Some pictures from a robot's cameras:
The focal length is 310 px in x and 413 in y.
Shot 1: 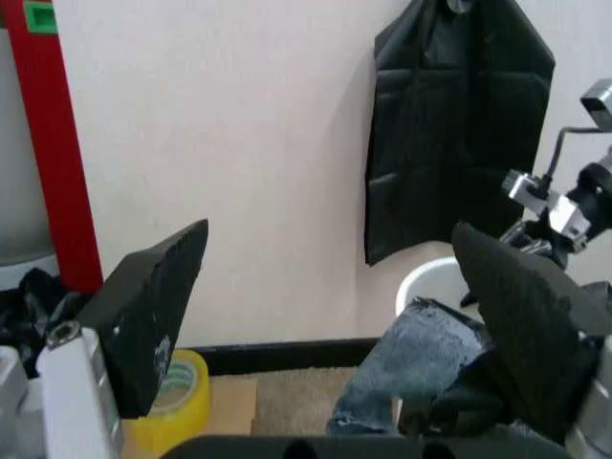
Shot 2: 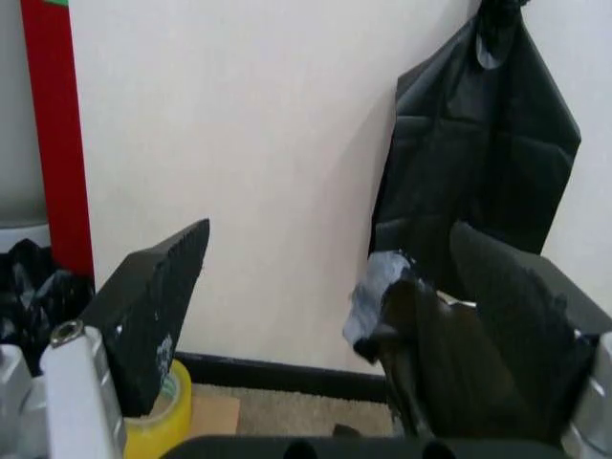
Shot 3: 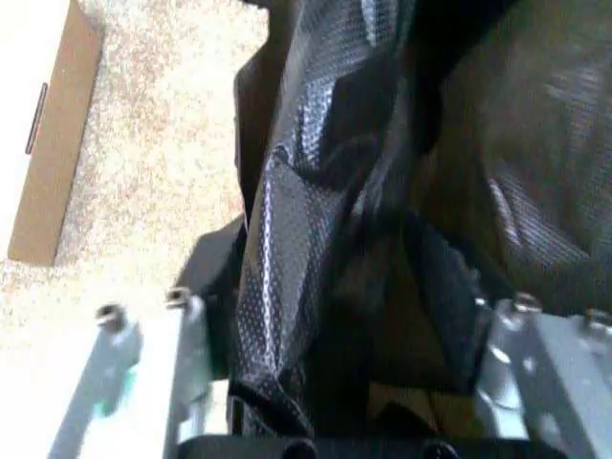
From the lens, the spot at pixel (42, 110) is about 10.2 inches away.
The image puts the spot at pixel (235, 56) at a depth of 14.0 inches.
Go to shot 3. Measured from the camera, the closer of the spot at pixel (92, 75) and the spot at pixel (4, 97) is the spot at pixel (4, 97).
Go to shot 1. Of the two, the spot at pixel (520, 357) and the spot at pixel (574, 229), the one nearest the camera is the spot at pixel (520, 357).
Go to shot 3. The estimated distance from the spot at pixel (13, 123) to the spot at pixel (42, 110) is 0.9 inches.
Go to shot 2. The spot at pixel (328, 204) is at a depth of 21.1 inches.
